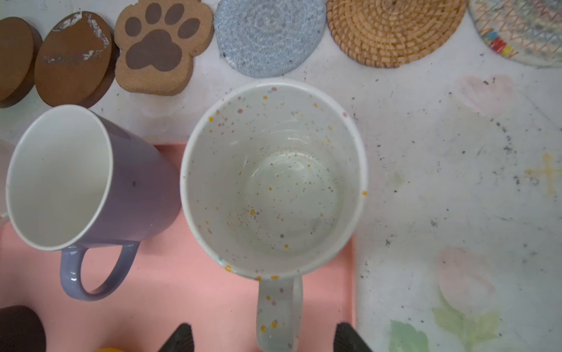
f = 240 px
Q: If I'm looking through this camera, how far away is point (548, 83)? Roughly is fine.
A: 19 centimetres
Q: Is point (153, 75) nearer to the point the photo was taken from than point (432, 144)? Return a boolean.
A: False
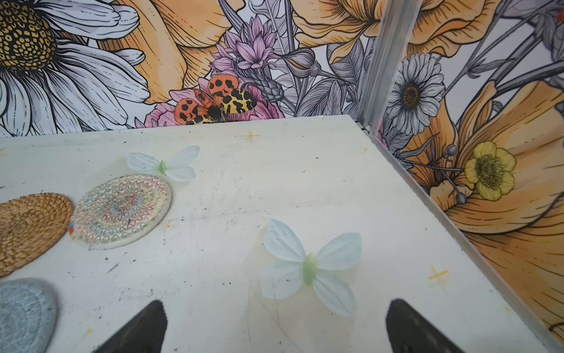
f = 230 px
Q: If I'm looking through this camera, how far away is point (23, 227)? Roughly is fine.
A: 23 centimetres
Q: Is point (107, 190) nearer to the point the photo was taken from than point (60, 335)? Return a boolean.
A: False
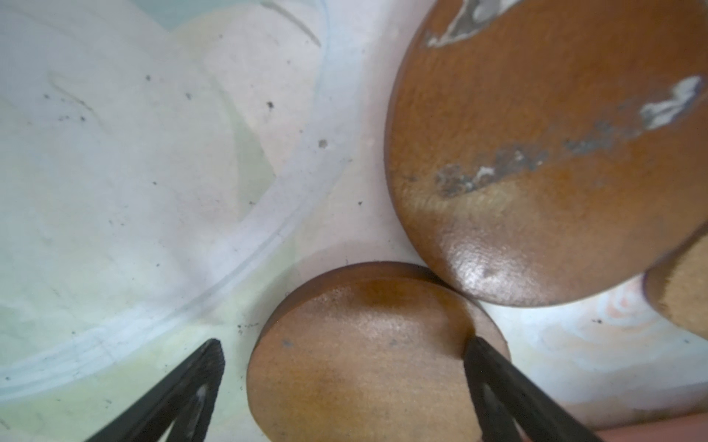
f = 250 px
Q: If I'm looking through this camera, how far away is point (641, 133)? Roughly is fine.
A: 7 centimetres
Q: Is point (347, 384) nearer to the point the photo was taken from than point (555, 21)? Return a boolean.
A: False
